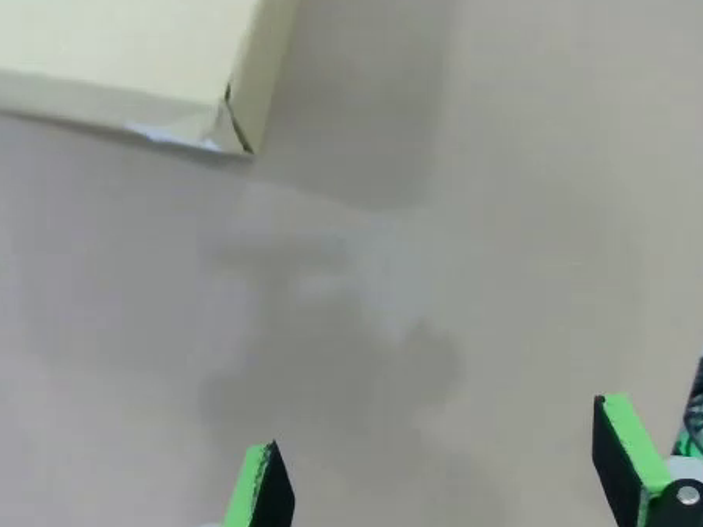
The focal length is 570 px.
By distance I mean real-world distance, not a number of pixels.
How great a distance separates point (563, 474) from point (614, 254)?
162 millimetres

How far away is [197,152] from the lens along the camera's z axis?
353mm

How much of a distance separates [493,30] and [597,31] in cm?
8.6

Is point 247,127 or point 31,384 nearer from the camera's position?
point 247,127

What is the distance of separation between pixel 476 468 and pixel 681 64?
0.349 m

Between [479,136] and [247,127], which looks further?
[479,136]

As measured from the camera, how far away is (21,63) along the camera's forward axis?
0.225 m

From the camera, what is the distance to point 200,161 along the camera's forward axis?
35.3 cm

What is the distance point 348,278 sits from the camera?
0.359 metres

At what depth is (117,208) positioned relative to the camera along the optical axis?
1.143 ft

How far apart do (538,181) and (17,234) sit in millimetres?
359

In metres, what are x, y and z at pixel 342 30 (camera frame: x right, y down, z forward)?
(-0.006, -0.157, 0.361)

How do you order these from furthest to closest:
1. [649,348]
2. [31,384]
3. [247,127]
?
1. [649,348]
2. [31,384]
3. [247,127]

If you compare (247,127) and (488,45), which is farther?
(488,45)

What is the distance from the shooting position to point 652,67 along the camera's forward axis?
1.239ft

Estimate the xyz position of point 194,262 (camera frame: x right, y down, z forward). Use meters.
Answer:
(-0.100, -0.001, 0.352)

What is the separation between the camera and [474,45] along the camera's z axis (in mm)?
367

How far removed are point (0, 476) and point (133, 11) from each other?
1.089 feet

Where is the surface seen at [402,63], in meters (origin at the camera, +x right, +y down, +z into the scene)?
(0.034, -0.134, 0.364)

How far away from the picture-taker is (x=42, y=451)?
343mm

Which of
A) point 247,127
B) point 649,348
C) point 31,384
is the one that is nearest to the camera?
point 247,127

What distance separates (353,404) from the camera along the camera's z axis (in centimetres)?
35.9

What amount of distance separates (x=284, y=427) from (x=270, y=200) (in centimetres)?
14.7
